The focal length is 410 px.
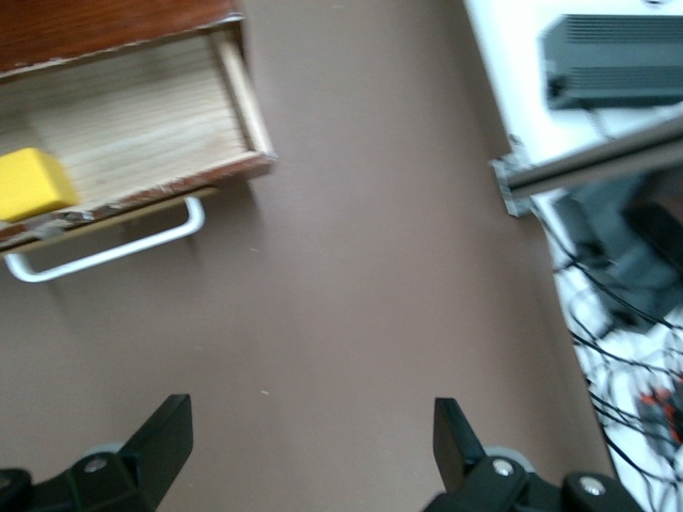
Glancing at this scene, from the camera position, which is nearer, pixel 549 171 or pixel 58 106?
pixel 58 106

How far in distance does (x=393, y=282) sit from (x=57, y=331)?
16.86 inches

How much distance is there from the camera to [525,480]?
3.94 inches

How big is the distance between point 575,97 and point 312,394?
0.566 m

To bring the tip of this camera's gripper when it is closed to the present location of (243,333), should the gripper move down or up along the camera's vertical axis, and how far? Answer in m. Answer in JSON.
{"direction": "down", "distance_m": 0.039}

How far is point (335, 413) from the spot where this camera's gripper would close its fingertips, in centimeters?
42.5

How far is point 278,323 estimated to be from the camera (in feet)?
1.796

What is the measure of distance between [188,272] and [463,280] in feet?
1.252

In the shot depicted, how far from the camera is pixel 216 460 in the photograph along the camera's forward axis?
0.528 meters

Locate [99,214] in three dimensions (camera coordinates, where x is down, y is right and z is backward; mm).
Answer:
(-37, -208, -350)

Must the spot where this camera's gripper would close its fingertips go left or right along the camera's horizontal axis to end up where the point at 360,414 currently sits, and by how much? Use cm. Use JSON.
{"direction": "right", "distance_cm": 3.3}

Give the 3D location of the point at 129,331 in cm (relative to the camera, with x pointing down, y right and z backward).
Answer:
(9.1, -26.7, -51.0)

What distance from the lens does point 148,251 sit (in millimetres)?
516

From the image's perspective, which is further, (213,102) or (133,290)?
(133,290)

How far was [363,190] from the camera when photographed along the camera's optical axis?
575mm

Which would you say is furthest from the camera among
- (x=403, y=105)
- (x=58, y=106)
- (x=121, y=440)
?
(x=403, y=105)

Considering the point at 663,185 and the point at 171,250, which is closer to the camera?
the point at 171,250

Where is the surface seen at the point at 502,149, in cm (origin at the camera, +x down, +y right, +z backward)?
(-16.3, 23.8, -62.0)

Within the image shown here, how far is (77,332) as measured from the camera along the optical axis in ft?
1.634

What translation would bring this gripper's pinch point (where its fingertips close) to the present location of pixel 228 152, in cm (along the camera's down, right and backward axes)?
(-16.6, -10.5, -25.0)

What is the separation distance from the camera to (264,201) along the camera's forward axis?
0.547 metres

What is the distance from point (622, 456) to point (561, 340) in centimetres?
21.7

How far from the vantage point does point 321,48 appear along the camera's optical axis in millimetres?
567

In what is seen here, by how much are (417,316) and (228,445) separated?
0.305 metres

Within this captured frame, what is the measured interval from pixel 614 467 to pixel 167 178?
2.530ft

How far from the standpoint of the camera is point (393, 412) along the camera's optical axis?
578 mm

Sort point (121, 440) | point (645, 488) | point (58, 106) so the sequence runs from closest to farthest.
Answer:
1. point (58, 106)
2. point (121, 440)
3. point (645, 488)
